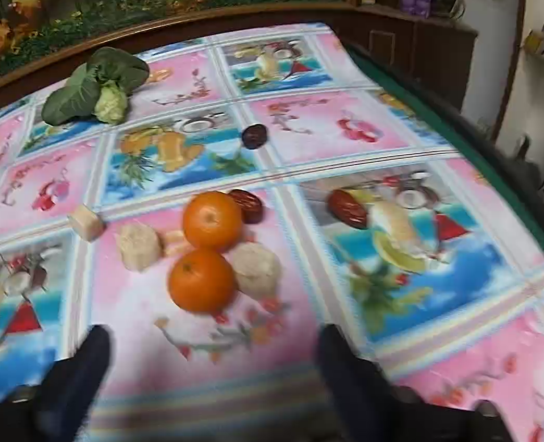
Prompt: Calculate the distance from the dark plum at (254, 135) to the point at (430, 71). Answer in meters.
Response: 1.242 meters

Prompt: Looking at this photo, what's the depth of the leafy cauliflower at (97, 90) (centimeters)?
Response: 28.6 centimeters

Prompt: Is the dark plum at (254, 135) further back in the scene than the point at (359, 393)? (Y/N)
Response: Y

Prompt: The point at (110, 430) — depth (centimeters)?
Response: 10.8 centimeters

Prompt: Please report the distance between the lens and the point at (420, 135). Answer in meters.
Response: 0.277 meters

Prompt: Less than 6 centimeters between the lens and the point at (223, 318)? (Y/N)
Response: N

